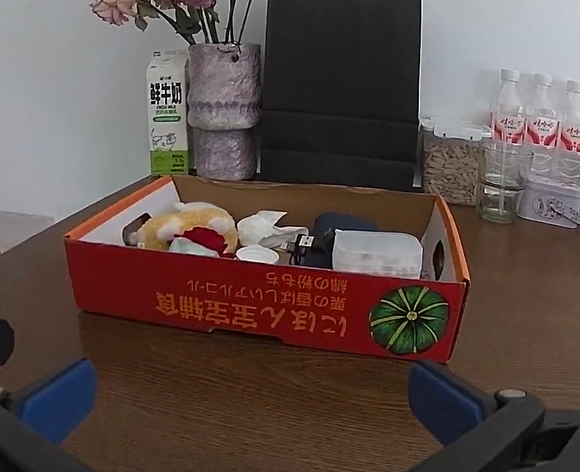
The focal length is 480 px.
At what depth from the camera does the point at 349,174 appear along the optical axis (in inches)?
29.86

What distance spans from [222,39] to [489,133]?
458 millimetres

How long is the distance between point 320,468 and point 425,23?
2.405 ft

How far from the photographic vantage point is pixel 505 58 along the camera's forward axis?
730 millimetres

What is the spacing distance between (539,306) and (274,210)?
0.315 meters

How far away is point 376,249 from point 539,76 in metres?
0.582

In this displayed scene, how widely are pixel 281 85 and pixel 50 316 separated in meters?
0.513

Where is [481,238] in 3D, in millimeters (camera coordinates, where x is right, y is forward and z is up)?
(258, 611, -2)

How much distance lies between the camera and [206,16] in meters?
0.721

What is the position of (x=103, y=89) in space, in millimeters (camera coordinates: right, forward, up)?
(-391, 938, 315)

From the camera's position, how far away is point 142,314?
0.384 m

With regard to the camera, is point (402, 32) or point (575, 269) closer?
point (575, 269)

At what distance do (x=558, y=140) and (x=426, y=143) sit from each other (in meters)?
0.244

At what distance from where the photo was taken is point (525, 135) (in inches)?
28.36

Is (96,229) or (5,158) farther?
(5,158)

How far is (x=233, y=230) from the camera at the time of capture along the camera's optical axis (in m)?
0.490

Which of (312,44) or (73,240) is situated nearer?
(73,240)

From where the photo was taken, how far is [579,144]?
698 millimetres

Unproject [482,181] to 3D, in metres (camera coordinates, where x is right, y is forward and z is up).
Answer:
(0.290, 0.681, 0.081)

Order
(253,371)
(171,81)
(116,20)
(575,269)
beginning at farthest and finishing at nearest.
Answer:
(171,81) > (116,20) > (575,269) > (253,371)

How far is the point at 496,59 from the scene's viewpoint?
2.413 ft

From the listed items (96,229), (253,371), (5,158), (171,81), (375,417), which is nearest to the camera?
(375,417)

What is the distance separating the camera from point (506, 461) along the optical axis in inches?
2.76
